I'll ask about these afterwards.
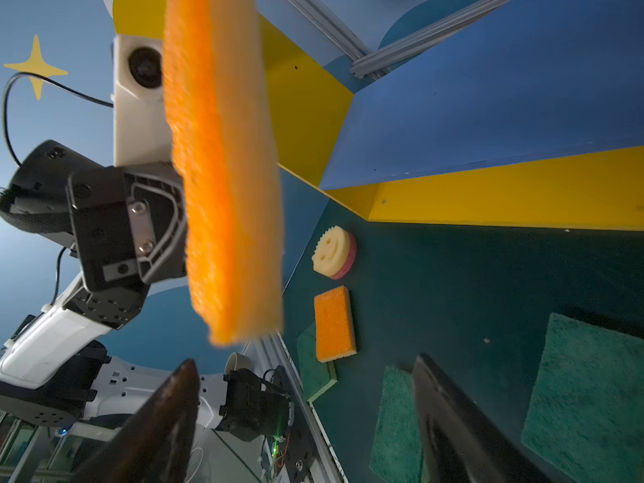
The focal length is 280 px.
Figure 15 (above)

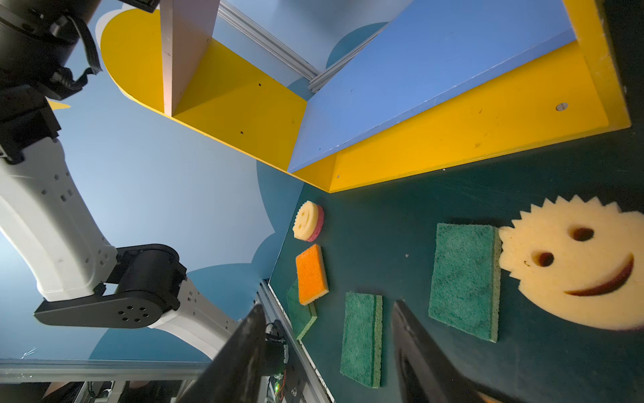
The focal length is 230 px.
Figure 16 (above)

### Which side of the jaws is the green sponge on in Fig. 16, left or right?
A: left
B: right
B

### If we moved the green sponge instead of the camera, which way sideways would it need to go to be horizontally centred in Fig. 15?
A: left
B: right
A

